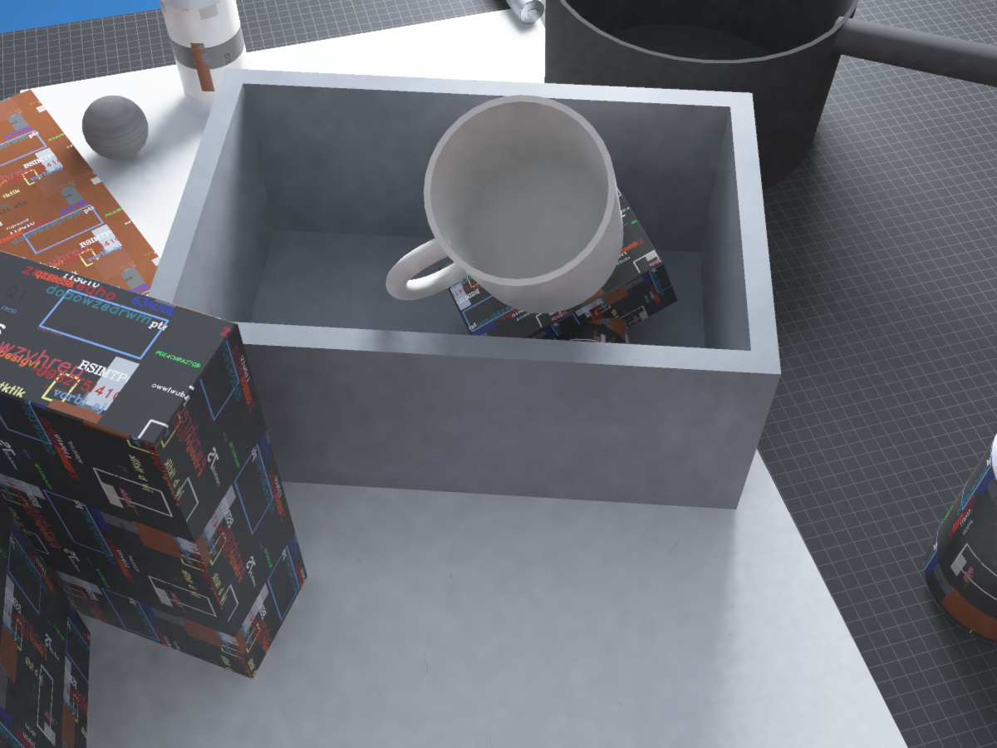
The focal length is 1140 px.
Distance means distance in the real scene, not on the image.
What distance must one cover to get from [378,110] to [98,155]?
245mm

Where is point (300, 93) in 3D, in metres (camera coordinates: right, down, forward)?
(-0.113, -0.159, 0.648)

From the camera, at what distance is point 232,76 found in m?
0.648

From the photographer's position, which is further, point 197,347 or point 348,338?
point 348,338

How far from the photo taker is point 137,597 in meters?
0.525

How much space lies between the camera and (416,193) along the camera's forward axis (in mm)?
703

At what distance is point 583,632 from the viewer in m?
0.571

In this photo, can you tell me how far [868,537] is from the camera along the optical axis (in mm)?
607

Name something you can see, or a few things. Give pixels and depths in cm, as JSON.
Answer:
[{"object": "ball", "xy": [115, 127], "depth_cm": 75.0}, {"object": "box", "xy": [144, 465], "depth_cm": 40.9}]

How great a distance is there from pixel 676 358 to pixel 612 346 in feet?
0.098

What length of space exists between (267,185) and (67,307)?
0.291 metres

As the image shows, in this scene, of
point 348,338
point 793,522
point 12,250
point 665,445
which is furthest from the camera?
point 12,250

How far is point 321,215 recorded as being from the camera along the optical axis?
28.51 inches

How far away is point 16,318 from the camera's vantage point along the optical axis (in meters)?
0.428

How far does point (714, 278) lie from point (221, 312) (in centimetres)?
28.0

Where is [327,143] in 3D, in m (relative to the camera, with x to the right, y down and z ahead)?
(-0.101, -0.137, 0.676)

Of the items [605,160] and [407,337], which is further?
[407,337]

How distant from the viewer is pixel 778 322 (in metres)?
0.698
